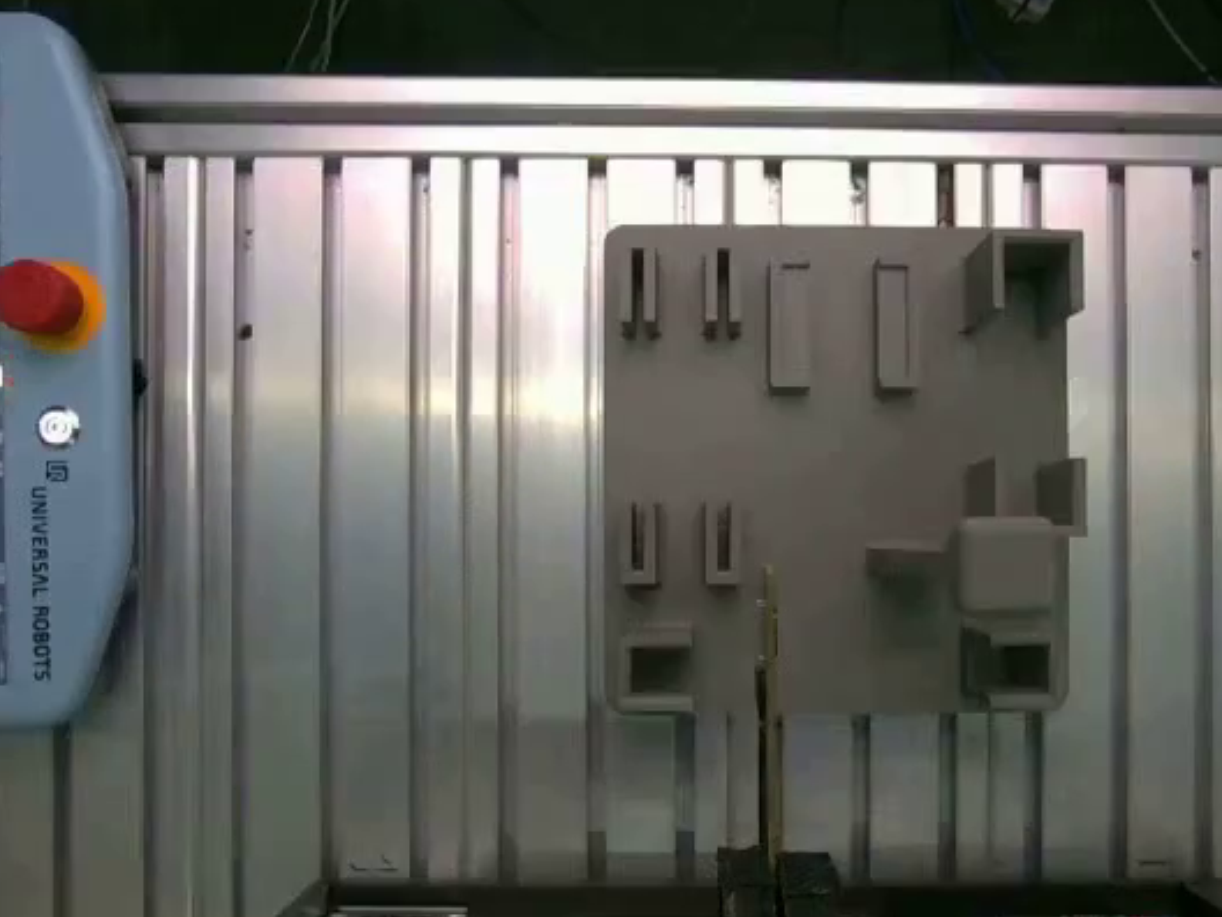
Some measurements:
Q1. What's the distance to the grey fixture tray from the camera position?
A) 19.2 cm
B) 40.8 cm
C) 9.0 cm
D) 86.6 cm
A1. B

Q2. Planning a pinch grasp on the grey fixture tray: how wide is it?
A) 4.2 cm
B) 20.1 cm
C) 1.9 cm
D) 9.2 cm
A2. B

